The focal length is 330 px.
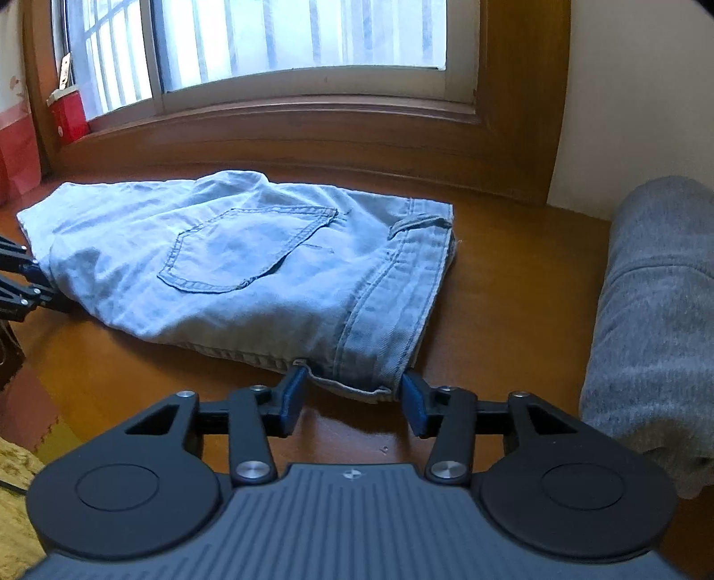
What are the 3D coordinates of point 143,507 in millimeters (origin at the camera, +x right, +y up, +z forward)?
(-38, -35, 40)

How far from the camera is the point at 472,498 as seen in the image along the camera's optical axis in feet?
0.17

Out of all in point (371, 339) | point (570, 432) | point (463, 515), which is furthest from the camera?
point (371, 339)

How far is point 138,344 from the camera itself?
0.20 meters

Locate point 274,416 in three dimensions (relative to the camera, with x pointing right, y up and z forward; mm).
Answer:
(-26, -32, 91)

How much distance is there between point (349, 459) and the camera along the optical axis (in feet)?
0.48

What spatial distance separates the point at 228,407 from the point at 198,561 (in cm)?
5.6

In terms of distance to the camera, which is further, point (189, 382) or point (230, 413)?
point (189, 382)

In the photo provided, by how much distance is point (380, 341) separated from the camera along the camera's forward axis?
0.524 ft

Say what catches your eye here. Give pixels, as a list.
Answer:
- wooden table (512, 277)
- window (290, 40)

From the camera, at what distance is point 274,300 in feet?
0.57

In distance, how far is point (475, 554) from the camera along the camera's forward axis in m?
0.04

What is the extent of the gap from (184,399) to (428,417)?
7.1 centimetres

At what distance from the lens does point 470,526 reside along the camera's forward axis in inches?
1.68

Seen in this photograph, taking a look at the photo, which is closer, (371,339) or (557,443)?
(557,443)

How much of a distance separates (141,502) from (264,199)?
0.922ft

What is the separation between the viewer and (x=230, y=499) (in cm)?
4.9

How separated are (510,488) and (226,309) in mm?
165
